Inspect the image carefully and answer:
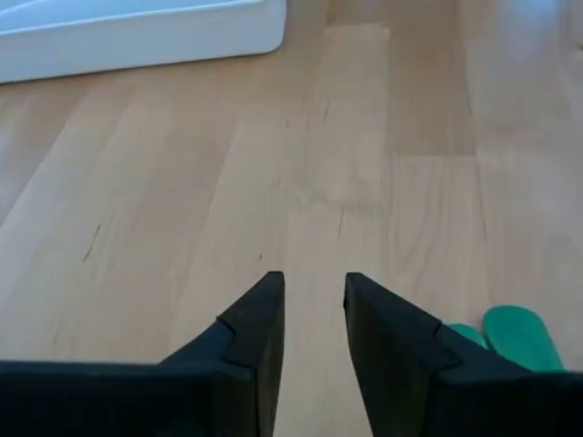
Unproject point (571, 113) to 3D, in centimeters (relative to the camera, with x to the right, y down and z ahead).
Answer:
(15.3, -5.7, 22.4)

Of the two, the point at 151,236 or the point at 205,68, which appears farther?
the point at 205,68

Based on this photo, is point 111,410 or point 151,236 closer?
point 111,410

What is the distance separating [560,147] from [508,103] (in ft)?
0.13

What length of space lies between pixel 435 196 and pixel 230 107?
14.9cm

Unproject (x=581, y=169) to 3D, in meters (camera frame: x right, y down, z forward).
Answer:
(0.144, -0.024, 0.204)

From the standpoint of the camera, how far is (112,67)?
1.021ft

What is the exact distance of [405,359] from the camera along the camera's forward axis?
0.212 ft

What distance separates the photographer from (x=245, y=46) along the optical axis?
0.29m

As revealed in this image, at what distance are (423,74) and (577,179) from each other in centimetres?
10.9

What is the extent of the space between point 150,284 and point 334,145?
13.2 centimetres

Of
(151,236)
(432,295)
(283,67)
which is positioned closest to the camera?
(432,295)

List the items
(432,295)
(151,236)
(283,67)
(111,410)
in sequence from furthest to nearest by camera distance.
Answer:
(283,67), (151,236), (432,295), (111,410)

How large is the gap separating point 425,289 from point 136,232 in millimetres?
159

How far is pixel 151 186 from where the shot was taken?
24.3 centimetres

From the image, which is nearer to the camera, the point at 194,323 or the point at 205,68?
the point at 194,323

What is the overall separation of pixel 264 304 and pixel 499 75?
23.8 centimetres

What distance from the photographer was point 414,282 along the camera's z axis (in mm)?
184

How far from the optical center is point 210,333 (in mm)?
69

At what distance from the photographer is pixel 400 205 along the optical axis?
0.681 ft

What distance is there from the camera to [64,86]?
0.32 m

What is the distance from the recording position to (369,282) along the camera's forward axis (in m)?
0.10

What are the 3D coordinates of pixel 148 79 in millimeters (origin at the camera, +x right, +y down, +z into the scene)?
(-114, -111, 308)
